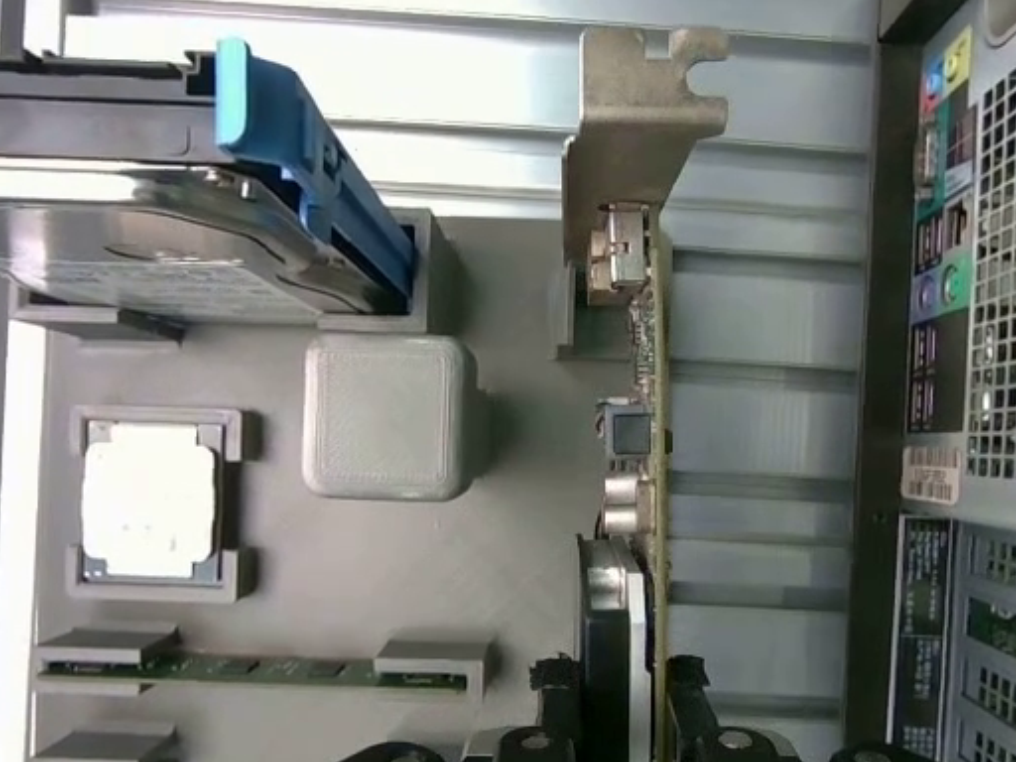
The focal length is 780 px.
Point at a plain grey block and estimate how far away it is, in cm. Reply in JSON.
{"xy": [389, 417], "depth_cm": 13.3}
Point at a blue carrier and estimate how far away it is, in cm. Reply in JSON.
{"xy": [310, 159], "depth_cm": 13.2}
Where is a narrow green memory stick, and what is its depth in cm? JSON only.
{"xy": [262, 663], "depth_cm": 26.4}
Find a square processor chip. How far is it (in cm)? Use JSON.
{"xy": [151, 507], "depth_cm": 25.8}
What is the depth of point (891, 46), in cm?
26.4
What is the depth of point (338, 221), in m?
0.163
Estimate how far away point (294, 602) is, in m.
0.274
